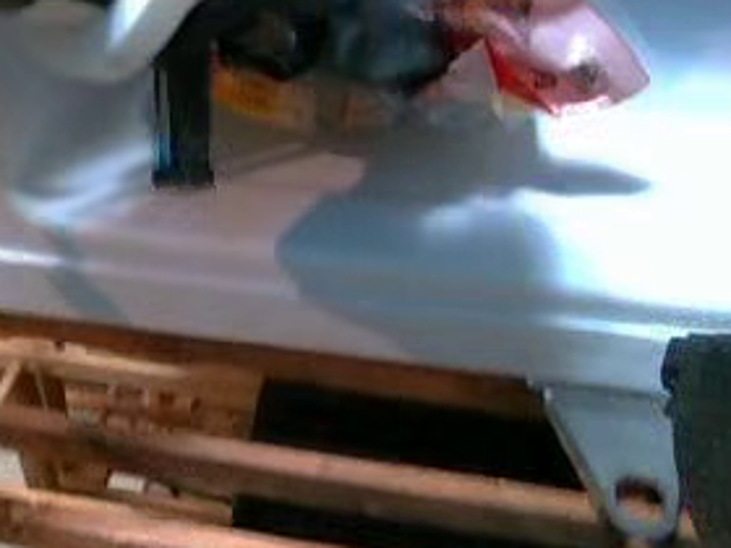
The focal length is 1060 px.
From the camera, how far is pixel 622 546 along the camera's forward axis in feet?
0.884

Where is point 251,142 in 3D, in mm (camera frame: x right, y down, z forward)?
(-33, -38, 299)

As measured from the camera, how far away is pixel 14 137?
0.905 ft

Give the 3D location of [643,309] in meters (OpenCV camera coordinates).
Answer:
(0.068, 0.009, 0.273)

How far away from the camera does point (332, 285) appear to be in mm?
280

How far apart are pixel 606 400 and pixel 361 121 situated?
10.2 cm

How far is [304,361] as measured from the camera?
11.77 inches

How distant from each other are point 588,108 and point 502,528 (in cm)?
12.0

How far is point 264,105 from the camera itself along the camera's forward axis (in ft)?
0.990

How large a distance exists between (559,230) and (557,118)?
0.140 ft

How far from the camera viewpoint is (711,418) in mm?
98

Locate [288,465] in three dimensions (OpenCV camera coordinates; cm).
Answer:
(-2.1, 5.0, 27.8)

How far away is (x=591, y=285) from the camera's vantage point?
27.3cm

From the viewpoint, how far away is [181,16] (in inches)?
7.97

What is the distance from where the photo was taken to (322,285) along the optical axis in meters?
0.281
